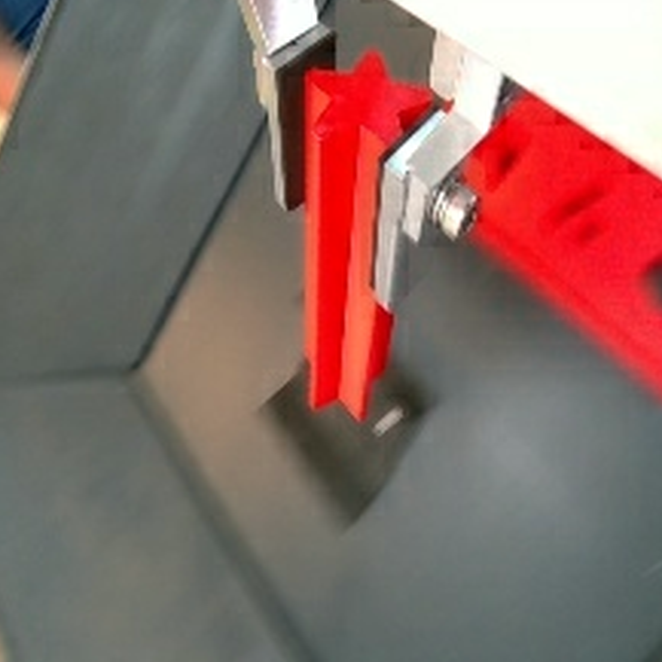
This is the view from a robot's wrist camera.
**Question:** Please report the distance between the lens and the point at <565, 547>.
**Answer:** It's roughly 37.6 centimetres from the lens.

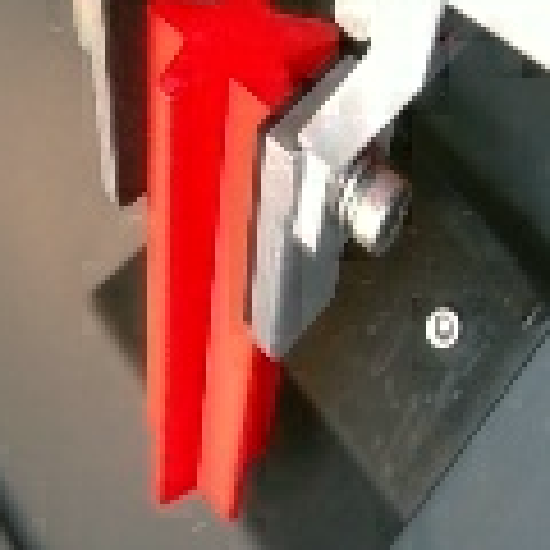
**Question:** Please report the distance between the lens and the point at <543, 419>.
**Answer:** It's roughly 22.4 centimetres from the lens.

